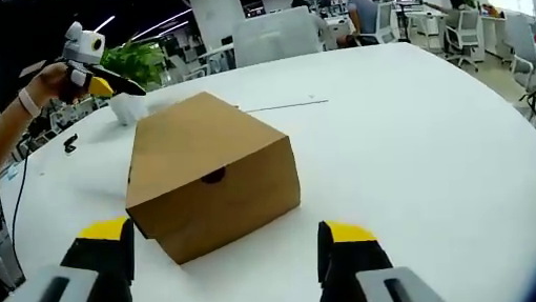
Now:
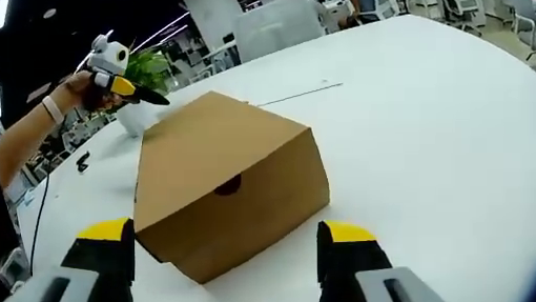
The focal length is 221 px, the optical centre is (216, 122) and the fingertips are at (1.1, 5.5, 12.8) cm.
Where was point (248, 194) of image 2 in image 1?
[231, 186]
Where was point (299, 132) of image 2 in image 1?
[277, 138]
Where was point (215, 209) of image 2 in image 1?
[199, 197]
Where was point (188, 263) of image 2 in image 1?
[170, 243]
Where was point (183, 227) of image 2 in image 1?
[170, 208]
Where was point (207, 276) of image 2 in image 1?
[185, 257]
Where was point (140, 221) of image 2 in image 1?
[131, 199]
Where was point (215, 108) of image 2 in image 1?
[206, 108]
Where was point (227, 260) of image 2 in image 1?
[204, 245]
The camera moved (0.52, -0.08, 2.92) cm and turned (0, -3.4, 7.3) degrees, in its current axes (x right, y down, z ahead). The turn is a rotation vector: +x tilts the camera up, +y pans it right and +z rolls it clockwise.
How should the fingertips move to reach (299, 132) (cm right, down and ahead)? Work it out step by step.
Match in image 1: (277, 138)
Lens distortion: small
Without the rotation = (277, 138) rotated by (0, 3.4, -7.3) degrees = (293, 129)
Disparity in x = 293 − 299 = -6 px, too small to triangulate
Depth by eye ≈ 16.4 cm
Right of the camera ≈ 6.4 cm
Down from the camera ≈ 0.7 cm
Offset = (right, down, depth) − fingertips = (6.4, 0.7, 16.4) − (1.1, 5.5, 12.8) = (5.3, -4.8, 3.6) cm
If I closed now, would that point be between the fingertips? no
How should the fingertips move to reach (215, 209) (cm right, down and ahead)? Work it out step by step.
Match in image 1: (199, 197)
Lens distortion: too large to triangulate
Depth by eye ≈ 15.8 cm
Right of the camera ≈ 0.0 cm
Down from the camera ≈ 6.6 cm
Offset = (right, down, depth) − fingertips = (0.0, 6.6, 15.8) − (1.1, 5.5, 12.8) = (-1.1, 1.1, 3.0) cm
If I closed now, would that point be between the fingertips? no
